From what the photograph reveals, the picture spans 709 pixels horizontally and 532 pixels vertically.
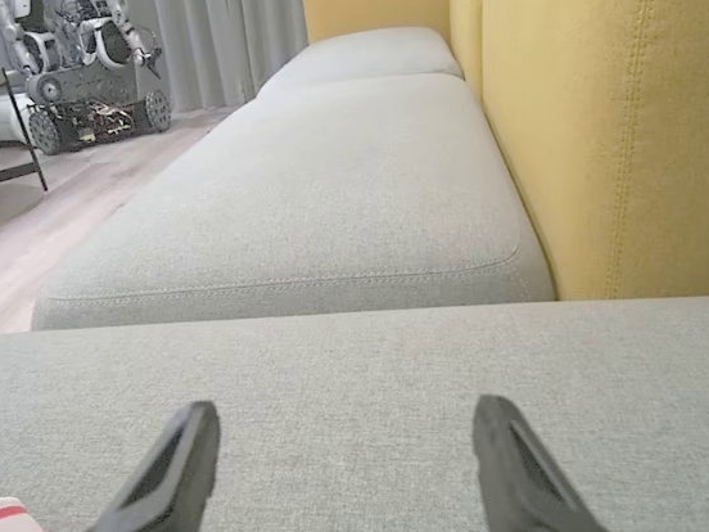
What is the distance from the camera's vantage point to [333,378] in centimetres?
36.3

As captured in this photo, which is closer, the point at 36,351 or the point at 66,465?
the point at 66,465

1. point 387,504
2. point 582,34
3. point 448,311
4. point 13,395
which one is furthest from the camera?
point 582,34

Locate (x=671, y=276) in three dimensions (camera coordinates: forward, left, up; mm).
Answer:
(530, -260, -10)

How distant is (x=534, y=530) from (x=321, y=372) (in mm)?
298

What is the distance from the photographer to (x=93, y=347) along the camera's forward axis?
0.45 m

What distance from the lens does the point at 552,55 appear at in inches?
26.38

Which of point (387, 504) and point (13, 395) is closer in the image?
point (387, 504)

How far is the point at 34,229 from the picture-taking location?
6.869ft

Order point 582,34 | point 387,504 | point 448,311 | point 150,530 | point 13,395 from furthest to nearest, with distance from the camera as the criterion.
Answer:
point 582,34, point 448,311, point 13,395, point 387,504, point 150,530

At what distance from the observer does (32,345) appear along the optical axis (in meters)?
0.48

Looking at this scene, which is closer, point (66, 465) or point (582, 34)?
point (66, 465)

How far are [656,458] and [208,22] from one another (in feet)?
12.49

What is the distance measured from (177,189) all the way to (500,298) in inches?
18.43

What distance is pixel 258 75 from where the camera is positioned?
3.77 meters

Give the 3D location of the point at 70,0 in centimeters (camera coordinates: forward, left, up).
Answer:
(333.1, 141.9, 131.0)

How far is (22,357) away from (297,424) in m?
0.25

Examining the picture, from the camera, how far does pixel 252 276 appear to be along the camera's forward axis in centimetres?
63.4

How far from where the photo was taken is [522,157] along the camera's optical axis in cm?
84.1

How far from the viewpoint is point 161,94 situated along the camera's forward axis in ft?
11.32

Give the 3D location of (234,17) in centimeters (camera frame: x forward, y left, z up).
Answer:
(367.2, 65.7, 133.6)

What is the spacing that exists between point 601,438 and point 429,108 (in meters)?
0.93

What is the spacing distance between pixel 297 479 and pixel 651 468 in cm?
15.8
